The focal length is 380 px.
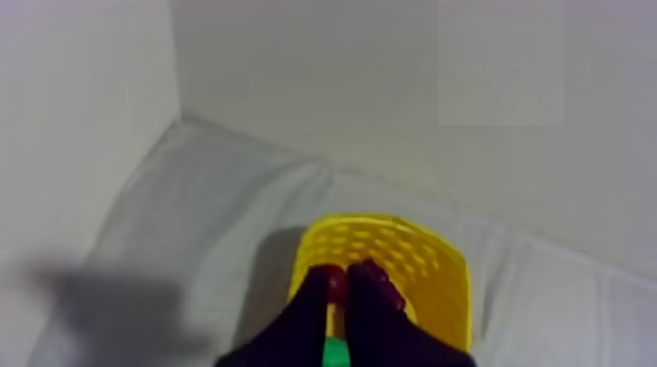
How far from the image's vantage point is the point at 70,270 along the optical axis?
0.413 metres

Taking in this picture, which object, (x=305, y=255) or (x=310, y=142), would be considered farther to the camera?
(x=310, y=142)

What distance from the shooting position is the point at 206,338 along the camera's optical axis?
1.363ft

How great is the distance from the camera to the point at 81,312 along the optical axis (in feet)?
1.294

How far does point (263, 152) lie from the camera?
604 millimetres

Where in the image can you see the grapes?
(390, 290)

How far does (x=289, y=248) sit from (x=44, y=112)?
1.161 ft

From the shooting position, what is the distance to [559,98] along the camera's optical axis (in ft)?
1.364

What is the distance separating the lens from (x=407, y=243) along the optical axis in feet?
1.489

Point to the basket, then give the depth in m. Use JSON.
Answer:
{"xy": [420, 260], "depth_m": 0.456}

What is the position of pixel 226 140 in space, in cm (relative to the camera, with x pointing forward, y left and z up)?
(60.8, 16.8, 7.7)

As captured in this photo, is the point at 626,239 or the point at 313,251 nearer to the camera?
the point at 313,251

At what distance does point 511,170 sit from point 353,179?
24.7 centimetres

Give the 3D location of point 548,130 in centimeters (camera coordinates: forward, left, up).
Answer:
(45.4, -30.5, 7.8)

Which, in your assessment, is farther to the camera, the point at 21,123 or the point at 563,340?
the point at 563,340

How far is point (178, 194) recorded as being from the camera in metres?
0.530

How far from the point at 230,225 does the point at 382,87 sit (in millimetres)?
282

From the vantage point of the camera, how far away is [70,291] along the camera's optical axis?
40.6 centimetres

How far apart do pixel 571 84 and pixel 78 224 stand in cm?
66.2
